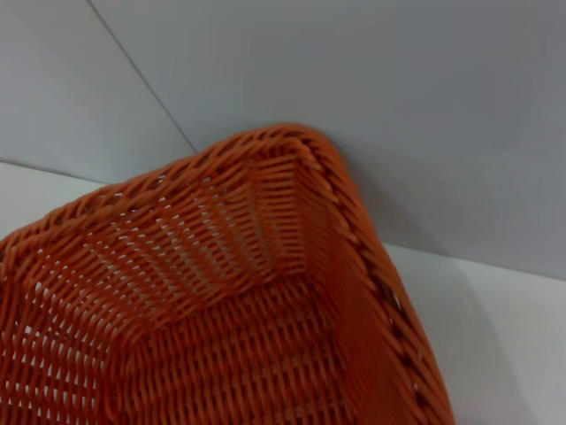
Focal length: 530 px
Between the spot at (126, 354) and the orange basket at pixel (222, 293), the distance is 3 inches.
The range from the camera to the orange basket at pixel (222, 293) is 14 inches.
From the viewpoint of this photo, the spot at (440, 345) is 12 inches away.
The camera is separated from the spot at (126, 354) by 14 inches.
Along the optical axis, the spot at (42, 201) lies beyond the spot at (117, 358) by 5 inches.
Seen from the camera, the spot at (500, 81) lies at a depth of 7 inches.
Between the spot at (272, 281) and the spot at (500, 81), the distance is 8 inches.
